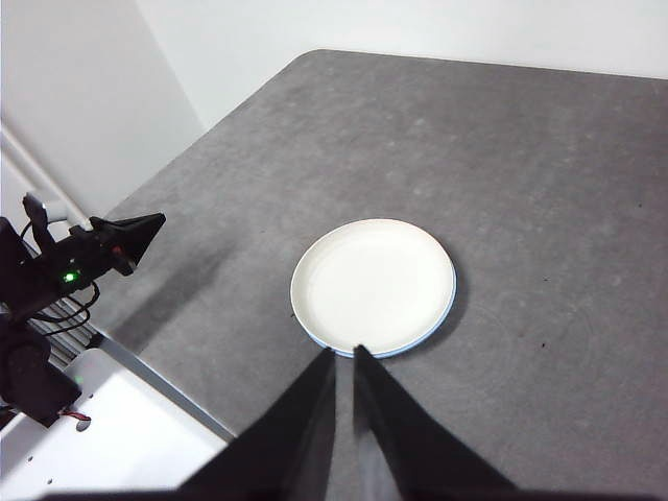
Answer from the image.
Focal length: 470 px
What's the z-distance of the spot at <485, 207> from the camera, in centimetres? Its depth is about 64.8 cm.
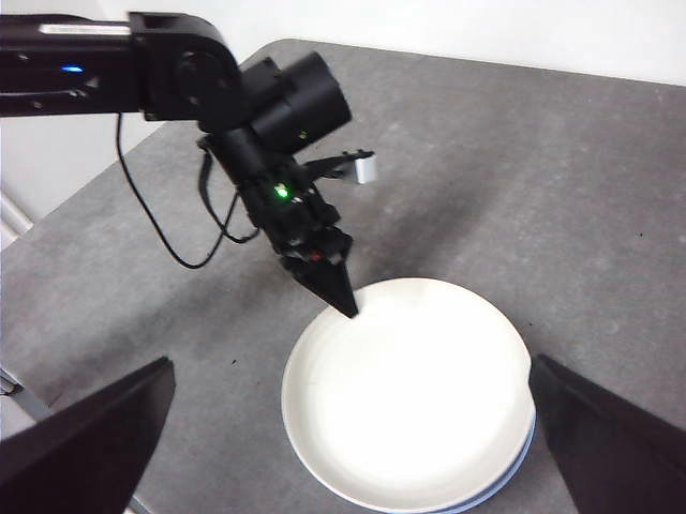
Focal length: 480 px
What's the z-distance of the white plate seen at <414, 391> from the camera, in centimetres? Its depth is about 43.1 cm.
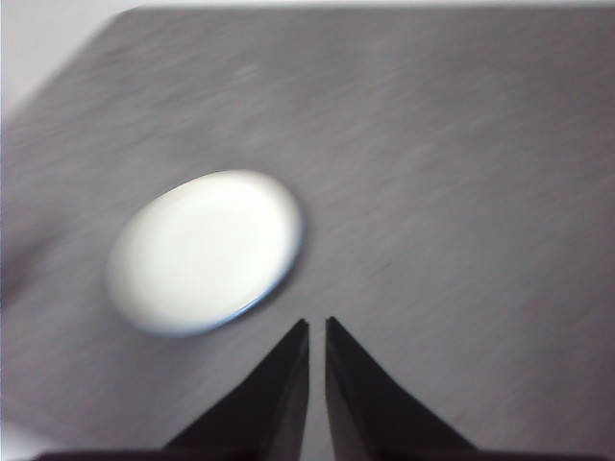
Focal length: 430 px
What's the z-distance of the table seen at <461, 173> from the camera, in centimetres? Its depth is about 54.5 cm.
